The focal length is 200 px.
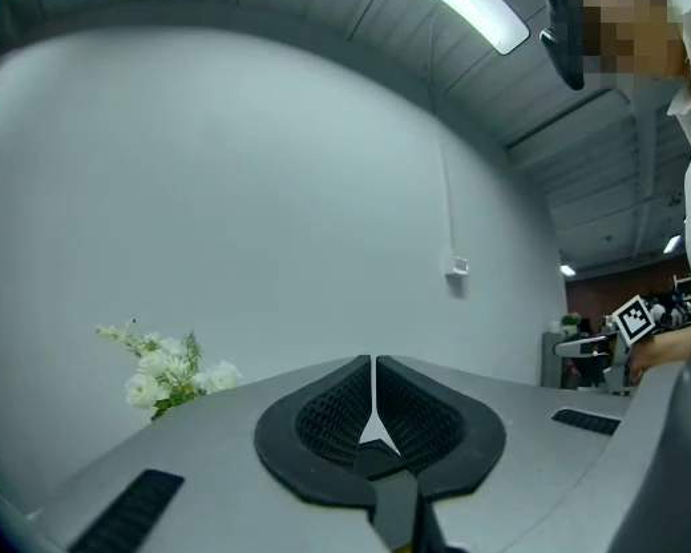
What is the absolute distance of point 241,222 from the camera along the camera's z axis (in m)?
0.442

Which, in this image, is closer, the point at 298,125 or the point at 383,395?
the point at 383,395

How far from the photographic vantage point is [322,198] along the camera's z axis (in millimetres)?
530

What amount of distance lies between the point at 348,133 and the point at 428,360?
813 mm

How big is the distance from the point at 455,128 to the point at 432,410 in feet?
4.723

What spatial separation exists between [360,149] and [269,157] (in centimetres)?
31.2

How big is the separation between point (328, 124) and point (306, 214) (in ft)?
1.183

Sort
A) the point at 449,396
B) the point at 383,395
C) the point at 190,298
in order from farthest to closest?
the point at 190,298 > the point at 383,395 > the point at 449,396

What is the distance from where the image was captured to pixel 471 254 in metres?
0.768

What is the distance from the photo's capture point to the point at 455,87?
35.82 inches

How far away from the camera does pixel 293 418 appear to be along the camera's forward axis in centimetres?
5.9

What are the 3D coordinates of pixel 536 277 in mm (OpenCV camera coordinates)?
(1368, 35, 1089)

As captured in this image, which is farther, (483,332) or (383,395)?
(483,332)

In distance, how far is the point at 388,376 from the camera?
0.094m

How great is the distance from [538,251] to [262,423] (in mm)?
1971

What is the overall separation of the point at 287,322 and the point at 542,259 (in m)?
1.942

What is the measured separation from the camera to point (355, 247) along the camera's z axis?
0.550 meters

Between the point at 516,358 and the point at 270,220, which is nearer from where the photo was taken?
the point at 270,220

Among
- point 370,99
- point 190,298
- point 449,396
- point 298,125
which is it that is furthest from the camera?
point 370,99

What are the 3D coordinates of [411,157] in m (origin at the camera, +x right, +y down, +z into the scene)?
(0.262, -0.487, 0.709)

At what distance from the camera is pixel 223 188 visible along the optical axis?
1.420ft

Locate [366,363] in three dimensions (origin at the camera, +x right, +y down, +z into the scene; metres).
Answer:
(0.010, 0.047, 0.104)

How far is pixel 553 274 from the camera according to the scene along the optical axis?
1.325m
